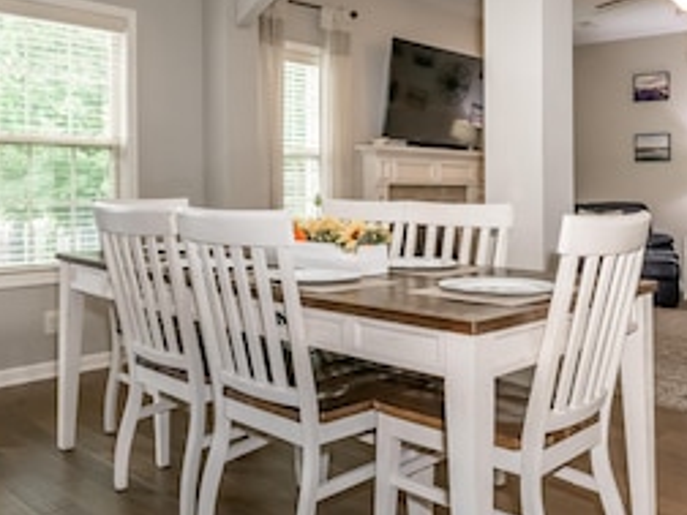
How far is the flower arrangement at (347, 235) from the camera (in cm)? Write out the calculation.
Endpoints: (292, 228), (389, 240)
Physical size ≈ 31.7 cm
Size in pixels = √((389 − 292)² + (240 − 228)²) = 98 px
Focal length ≈ 730 px
Depth = focal length × physical size ÷ size in pixels = 730 × 31.7 ÷ 98 = 236.1 cm
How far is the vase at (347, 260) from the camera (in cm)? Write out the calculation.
Endpoints: (293, 258), (390, 260)
Physical size ≈ 30.3 cm
Size in pixels = √((390 − 293)² + (260 − 258)²) = 97 px
Depth = focal length × physical size ÷ size in pixels = 730 × 30.3 ÷ 97 = 228.0 cm
